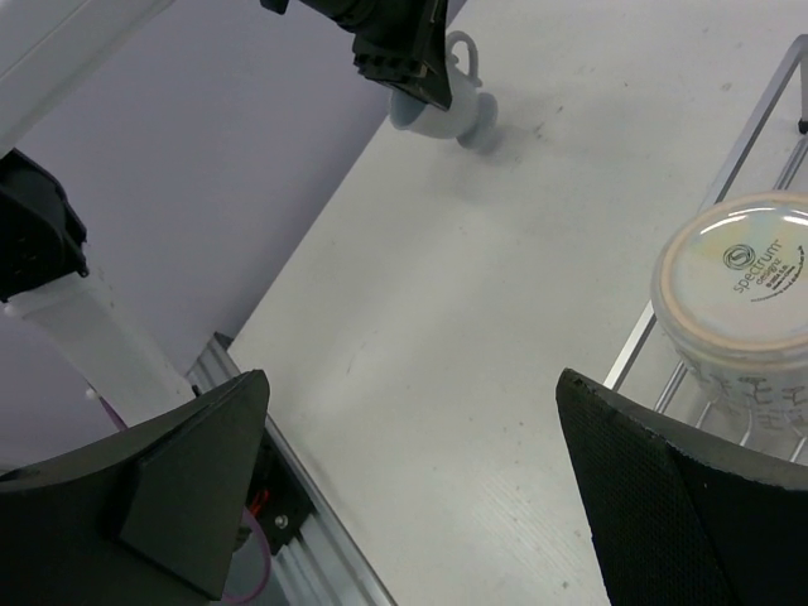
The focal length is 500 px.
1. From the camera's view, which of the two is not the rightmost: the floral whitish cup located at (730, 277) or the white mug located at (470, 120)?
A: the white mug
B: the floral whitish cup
A
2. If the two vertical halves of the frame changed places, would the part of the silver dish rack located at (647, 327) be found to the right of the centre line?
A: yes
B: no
B
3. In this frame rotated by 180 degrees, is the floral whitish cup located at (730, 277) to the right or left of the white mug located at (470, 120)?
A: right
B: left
B
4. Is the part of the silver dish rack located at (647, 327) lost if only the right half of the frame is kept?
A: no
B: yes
A
